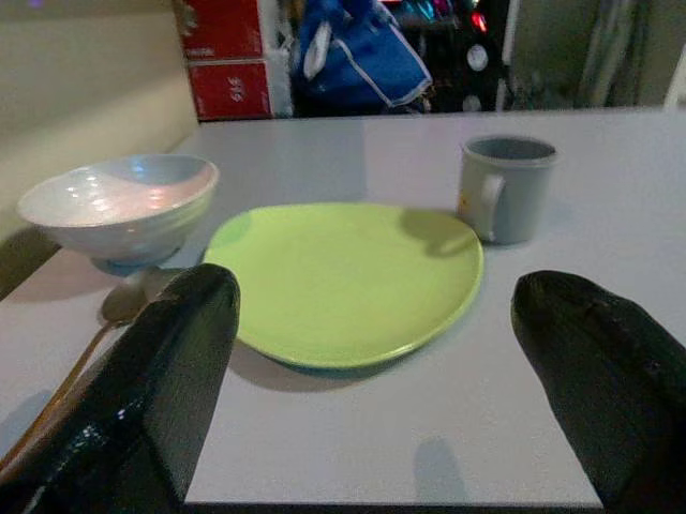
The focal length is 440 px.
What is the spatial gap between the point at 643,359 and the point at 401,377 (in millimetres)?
208

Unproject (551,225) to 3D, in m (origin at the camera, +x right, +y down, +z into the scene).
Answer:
(0.200, -0.027, 0.417)

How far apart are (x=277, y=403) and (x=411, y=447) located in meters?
0.08

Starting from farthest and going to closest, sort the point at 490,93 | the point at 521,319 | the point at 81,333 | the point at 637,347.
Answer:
the point at 490,93 > the point at 81,333 > the point at 521,319 > the point at 637,347

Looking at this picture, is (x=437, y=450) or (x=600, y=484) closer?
(x=600, y=484)

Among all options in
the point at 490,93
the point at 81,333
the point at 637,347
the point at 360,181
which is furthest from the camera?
the point at 490,93

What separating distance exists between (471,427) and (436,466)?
0.103 ft

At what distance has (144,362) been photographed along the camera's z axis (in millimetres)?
62

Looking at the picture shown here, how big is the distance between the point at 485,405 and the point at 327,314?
12.0 cm

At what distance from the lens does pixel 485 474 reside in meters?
0.21

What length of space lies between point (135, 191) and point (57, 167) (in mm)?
114

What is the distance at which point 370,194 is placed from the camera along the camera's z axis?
495 millimetres

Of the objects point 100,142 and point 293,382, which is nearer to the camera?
point 293,382

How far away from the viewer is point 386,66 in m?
0.87

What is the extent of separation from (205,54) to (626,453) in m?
0.89

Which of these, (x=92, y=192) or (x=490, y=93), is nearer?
(x=92, y=192)

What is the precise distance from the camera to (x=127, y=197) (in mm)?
425

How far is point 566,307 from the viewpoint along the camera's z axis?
0.08 m

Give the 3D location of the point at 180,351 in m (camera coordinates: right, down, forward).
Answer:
(-0.025, 0.015, 0.067)

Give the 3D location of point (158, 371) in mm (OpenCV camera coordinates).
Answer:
(-26, 17, 62)

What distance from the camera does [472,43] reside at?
1032 millimetres

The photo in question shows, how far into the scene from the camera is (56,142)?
0.47 m

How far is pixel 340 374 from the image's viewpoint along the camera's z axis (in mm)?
267
